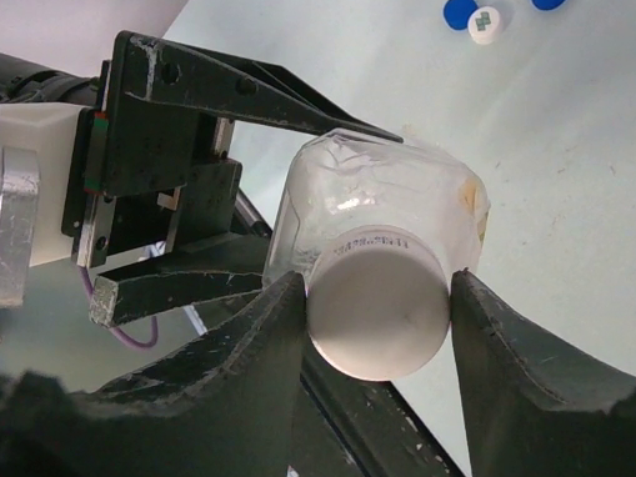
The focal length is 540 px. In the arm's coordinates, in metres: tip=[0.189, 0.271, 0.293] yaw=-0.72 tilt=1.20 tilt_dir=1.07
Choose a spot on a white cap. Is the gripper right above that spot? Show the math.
White cap: pixel (376, 281)
Going straight down, the gripper lands at: (376, 281)
Gap right in the picture ≈ 0.006 m
Gap up in the picture ≈ -0.002 m
Picture right, in the arm's axes = (cos(yaw), sin(yaw)) = (cos(-0.72), sin(-0.72)) = (0.752, -0.659)
Picture up, in the arm's axes = (-sin(yaw), cos(yaw)) = (0.659, 0.752)
Move = gap right × picture right + gap up × picture up = 0.006 × (0.752, -0.659) + (-0.002) × (0.659, 0.752) = (0.003, -0.005) m
Target = tip + move = (0.189, 0.271) + (0.003, -0.005) = (0.192, 0.266) m
Distance to move = √(0.003² + (-0.005)²) = 0.006 m
Lined up (within 0.02 m)? 0.006 < 0.02, so yes
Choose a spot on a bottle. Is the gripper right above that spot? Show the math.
Bottle: pixel (384, 206)
Going straight down, the gripper lands at: (376, 281)
Gap right in the picture ≈ -0.009 m
Gap up in the picture ≈ 0.028 m
Picture right, in the arm's axes = (cos(yaw), sin(yaw)) = (cos(-0.72), sin(-0.72)) = (0.752, -0.659)
Picture up, in the arm's axes = (-sin(yaw), cos(yaw)) = (0.659, 0.752)
Move = gap right × picture right + gap up × picture up = -0.009 × (0.752, -0.659) + 0.028 × (0.659, 0.752) = (0.012, 0.027) m
Target = tip + move = (0.189, 0.271) + (0.012, 0.027) = (0.201, 0.298) m
Distance to move = √(0.012² + 0.027²) = 0.030 m
Lined up (within 0.02 m)? 0.030 ≥ 0.02, so no
